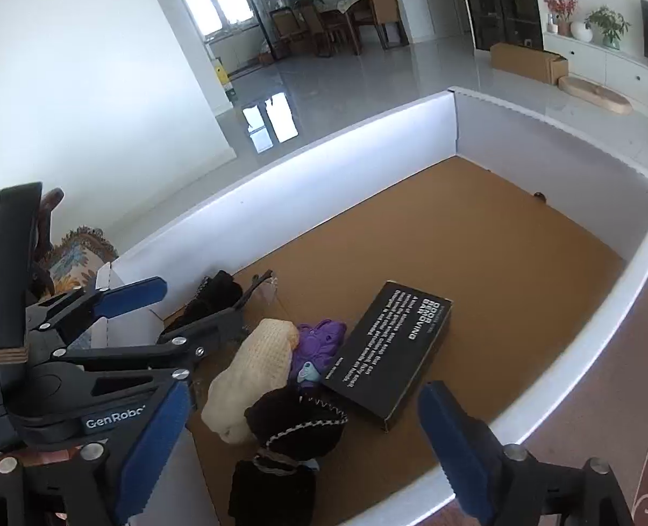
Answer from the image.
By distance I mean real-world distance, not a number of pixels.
straight-line distance pixel (272, 68) to pixel (158, 41): 328 cm
d(pixel (561, 276), pixel (209, 89)): 336 cm
depth to pixel (209, 89): 280 cm
pixel (158, 41) z distance from camera: 132 cm
distant one of pixel (348, 53), pixel (40, 122): pixel (348, 53)
pixel (561, 276) distance from lens: 25 cm
